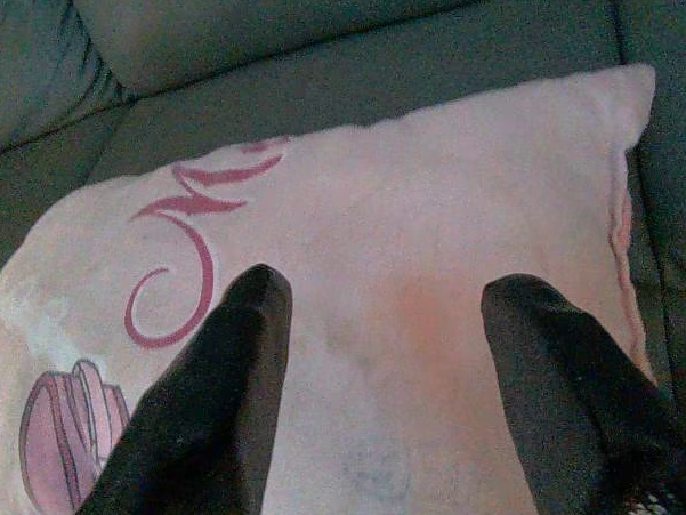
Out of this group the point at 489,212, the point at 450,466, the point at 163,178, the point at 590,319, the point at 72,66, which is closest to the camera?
the point at 590,319

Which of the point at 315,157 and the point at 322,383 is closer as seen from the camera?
the point at 322,383

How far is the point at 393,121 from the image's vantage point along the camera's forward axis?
0.230 meters

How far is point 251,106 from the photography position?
17.38 inches

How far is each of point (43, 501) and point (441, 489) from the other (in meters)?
0.180

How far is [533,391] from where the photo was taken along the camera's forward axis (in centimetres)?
7.8

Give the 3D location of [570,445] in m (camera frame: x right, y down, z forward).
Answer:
(0.033, 0.027, 0.066)

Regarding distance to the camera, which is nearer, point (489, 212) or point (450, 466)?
point (450, 466)

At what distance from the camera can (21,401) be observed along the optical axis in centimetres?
22.1

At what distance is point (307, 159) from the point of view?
22.7cm

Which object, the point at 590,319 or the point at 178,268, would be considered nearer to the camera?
the point at 590,319

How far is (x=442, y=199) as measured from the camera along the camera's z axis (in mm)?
196

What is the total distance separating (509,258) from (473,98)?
9.5 centimetres

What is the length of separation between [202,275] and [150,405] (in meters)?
0.151

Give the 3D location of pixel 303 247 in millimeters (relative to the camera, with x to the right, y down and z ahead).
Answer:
(-17, -4, 202)

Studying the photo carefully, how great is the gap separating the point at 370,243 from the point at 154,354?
0.347ft

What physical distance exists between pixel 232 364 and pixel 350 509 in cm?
10.6

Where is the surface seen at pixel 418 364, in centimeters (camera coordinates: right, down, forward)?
(2.6, 3.7, 16.0)

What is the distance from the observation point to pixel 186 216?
23.6 centimetres

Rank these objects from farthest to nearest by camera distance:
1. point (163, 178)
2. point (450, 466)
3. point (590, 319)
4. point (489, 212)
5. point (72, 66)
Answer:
point (72, 66), point (163, 178), point (489, 212), point (450, 466), point (590, 319)

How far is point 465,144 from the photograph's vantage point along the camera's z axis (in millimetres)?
210

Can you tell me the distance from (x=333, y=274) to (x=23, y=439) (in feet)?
0.542

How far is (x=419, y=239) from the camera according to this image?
18.8cm
